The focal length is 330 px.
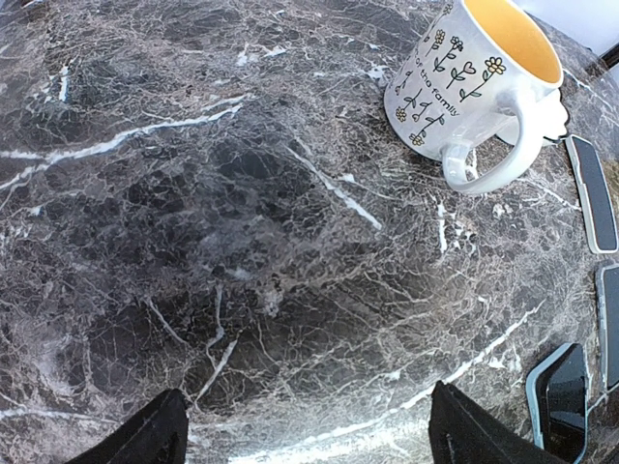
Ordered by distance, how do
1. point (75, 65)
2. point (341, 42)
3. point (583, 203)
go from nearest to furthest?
point (75, 65)
point (341, 42)
point (583, 203)

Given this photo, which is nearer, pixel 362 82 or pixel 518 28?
pixel 518 28

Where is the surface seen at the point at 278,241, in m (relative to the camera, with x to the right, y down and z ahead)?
(-0.015, 0.005, 0.208)

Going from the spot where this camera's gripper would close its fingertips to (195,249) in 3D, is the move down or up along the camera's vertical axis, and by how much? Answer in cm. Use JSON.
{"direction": "up", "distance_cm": 4.4}

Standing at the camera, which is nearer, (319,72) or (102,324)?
(102,324)

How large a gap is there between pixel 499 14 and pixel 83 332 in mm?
347

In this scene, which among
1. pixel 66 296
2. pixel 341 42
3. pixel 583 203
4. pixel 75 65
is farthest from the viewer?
pixel 583 203

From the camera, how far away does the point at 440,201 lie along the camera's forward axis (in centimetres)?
24.3

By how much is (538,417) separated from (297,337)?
228 millimetres

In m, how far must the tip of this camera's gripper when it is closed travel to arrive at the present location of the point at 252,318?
0.105

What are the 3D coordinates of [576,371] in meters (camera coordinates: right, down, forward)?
(0.245, 0.123, 0.206)

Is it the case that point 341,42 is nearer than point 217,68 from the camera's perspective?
No

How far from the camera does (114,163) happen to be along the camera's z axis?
196mm

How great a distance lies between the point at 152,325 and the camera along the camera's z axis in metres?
0.178

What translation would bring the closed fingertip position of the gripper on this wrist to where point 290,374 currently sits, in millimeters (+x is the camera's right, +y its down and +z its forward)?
(-9, 31, 97)

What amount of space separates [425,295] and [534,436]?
7.45 inches

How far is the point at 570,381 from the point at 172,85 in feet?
1.343

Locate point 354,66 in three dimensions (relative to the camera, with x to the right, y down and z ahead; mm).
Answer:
(46, -144, 259)

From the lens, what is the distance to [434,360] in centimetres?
21.1

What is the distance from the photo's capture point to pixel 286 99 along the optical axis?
23.5cm

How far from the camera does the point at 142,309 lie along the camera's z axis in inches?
7.06

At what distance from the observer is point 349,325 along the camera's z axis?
205 mm

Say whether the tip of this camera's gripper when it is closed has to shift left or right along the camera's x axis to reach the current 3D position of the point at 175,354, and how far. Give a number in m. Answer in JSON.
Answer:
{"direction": "left", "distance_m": 0.076}

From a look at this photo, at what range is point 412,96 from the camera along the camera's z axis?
20.7cm

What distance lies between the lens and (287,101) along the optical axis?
0.770 ft

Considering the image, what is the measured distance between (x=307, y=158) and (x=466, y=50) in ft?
0.416

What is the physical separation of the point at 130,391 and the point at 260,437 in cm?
8.4
